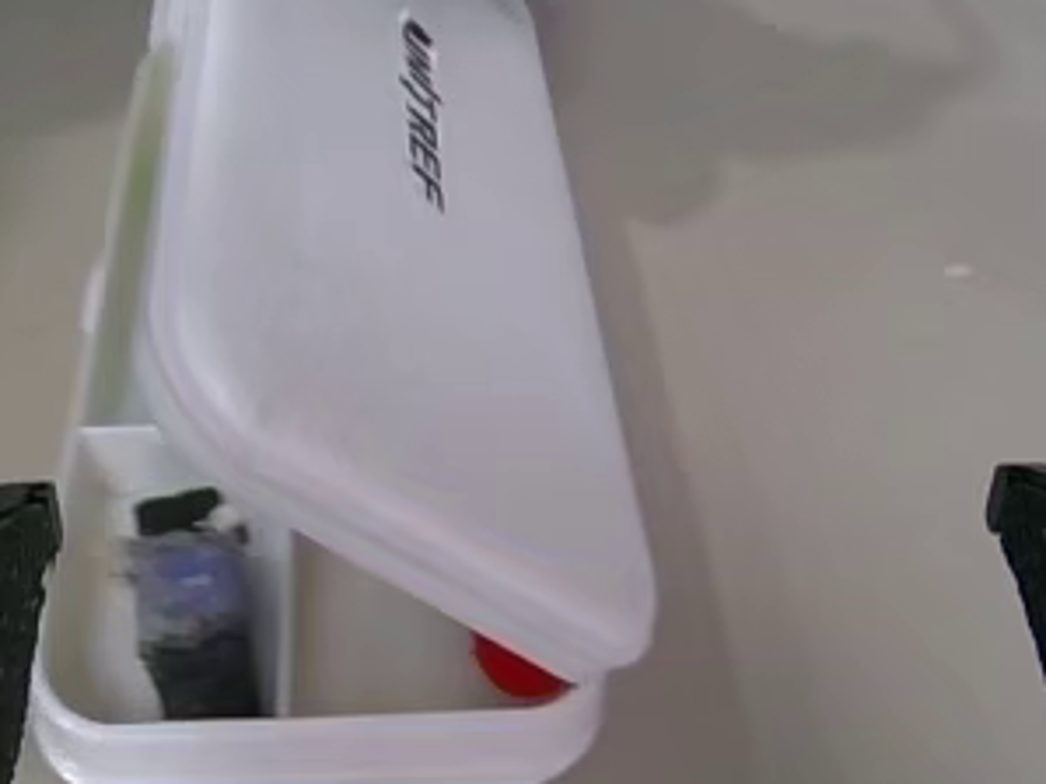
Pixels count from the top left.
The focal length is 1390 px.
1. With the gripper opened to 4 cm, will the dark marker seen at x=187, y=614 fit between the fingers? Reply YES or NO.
YES.
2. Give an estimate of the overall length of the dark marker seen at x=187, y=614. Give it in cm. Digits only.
3.6
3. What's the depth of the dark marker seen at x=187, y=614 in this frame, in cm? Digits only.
21.1
